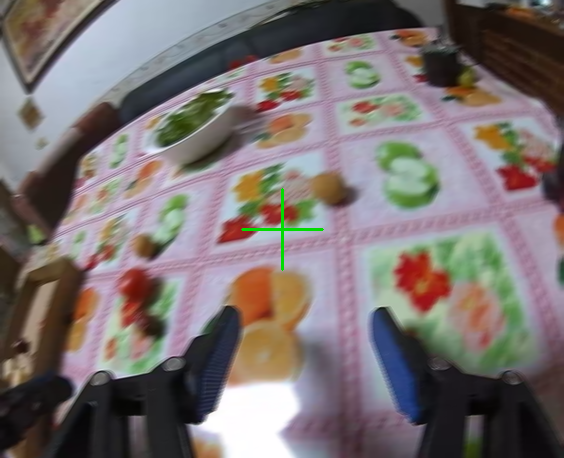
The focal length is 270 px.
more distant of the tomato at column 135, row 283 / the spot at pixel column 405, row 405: the tomato at column 135, row 283
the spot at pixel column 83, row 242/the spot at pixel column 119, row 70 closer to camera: the spot at pixel column 83, row 242
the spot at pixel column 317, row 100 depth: 35.1 cm
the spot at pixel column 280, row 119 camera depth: 34.8 cm
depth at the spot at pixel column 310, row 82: 37.9 cm
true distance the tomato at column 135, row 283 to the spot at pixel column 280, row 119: 27.2 cm
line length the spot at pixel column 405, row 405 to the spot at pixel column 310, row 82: 42.7 cm
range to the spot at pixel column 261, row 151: 30.2 cm
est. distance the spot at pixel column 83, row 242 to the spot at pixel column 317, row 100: 43.0 cm
